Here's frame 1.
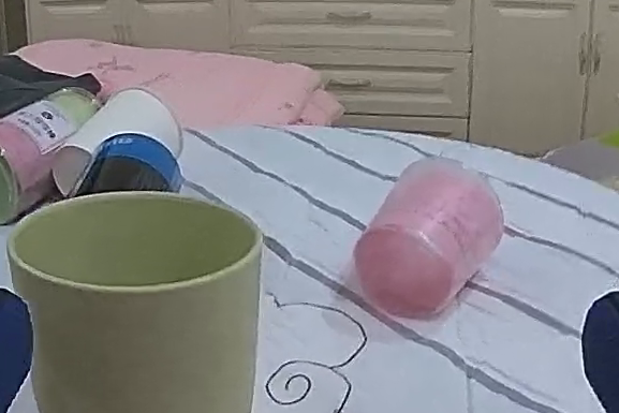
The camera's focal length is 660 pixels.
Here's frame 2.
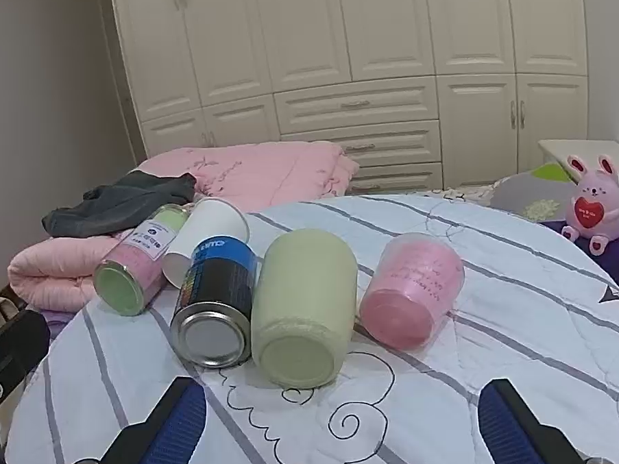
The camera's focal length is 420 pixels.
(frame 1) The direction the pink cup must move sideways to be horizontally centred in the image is left.
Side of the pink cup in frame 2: right.
